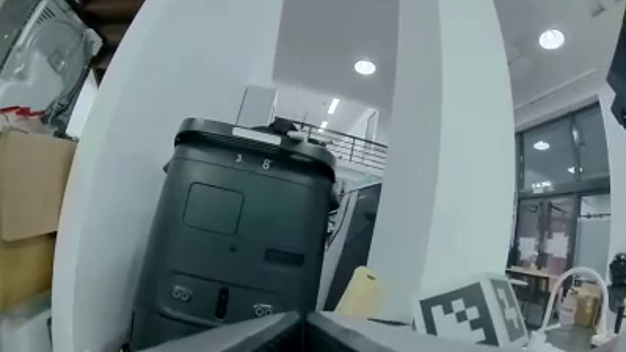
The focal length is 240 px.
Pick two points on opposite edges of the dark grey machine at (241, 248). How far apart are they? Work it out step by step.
Actual span ≈ 51.5 cm
Edges: (150, 229), (321, 265)
Apparent span = √((321 − 150)² + (265 − 229)²) = 175 px
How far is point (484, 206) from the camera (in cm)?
37.5
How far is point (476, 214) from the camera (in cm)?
37.1
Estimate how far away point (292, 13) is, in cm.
409.1
